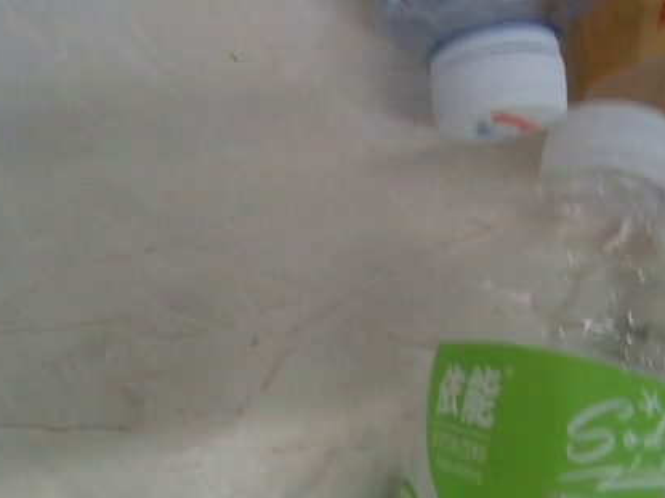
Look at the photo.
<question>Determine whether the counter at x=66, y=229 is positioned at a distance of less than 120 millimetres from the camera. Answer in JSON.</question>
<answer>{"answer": false}</answer>
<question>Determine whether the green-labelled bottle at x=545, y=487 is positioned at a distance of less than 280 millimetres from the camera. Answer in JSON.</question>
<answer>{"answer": true}</answer>
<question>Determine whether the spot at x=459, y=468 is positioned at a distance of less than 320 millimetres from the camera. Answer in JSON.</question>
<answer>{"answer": true}</answer>
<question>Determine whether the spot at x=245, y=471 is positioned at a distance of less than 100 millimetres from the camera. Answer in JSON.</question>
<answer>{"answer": false}</answer>
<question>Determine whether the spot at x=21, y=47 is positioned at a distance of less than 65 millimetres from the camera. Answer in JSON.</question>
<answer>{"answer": false}</answer>
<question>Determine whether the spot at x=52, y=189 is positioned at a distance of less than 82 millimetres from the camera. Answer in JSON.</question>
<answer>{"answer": false}</answer>
